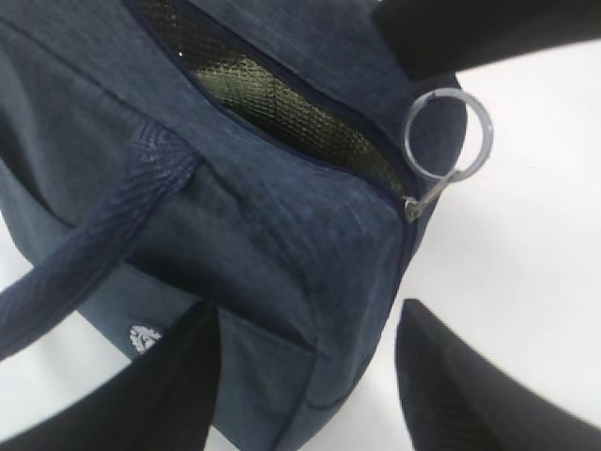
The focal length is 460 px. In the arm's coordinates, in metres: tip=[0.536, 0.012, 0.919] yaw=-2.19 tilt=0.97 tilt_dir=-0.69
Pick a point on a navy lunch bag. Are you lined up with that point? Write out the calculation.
Navy lunch bag: pixel (273, 226)
Spot straight below the gripper: (297, 369)
Error right in the picture ≈ -0.011 m
Error up in the picture ≈ 0.018 m
Picture right, in the arm's axes = (cos(yaw), sin(yaw)) = (cos(-2.19), sin(-2.19)) = (-0.580, -0.814)
Picture up, in the arm's axes = (-sin(yaw), cos(yaw)) = (0.814, -0.580)
Move = error right × picture right + error up × picture up = -0.011 × (-0.580, -0.814) + 0.018 × (0.814, -0.580) = (0.021, -0.001) m
New position = tip + move = (0.536, 0.012) + (0.021, -0.001) = (0.557, 0.011) m
Length of the move = √(0.021² + (-0.001)²) = 0.021 m
Lined up (within 0.02 m)? 0.021 ≥ 0.02, so no
